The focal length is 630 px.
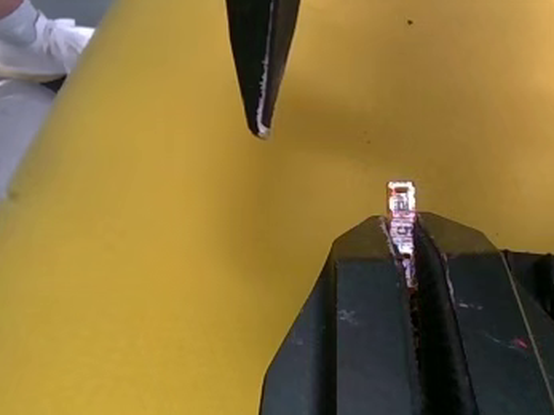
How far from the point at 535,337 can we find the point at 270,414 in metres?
0.029

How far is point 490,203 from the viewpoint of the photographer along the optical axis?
164 millimetres

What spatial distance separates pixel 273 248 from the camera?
158 mm

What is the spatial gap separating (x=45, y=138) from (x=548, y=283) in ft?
0.438

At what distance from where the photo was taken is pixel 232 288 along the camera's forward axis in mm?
153

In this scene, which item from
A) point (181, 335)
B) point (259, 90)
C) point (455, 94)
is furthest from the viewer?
point (455, 94)

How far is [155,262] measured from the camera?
0.157 m

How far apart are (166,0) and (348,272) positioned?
15.1 cm

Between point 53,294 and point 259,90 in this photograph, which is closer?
point 259,90

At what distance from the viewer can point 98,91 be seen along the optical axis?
0.603 ft

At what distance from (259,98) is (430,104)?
74 millimetres

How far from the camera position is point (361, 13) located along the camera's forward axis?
0.197 m

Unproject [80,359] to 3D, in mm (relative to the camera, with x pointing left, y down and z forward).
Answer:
(43, 34, 146)

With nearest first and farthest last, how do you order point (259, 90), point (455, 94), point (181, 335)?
point (259, 90)
point (181, 335)
point (455, 94)

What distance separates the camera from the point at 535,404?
59 millimetres

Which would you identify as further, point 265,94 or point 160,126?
point 160,126

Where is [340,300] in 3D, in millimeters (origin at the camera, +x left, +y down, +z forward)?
(-7, 10, 71)

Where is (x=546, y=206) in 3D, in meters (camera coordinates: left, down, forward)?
(-0.073, 0.000, 0.163)

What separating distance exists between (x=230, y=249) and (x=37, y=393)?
0.171 feet

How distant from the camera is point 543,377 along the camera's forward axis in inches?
2.44

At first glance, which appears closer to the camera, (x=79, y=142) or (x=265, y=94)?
(x=265, y=94)

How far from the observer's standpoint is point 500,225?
16.1 centimetres

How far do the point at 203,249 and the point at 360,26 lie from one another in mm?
88
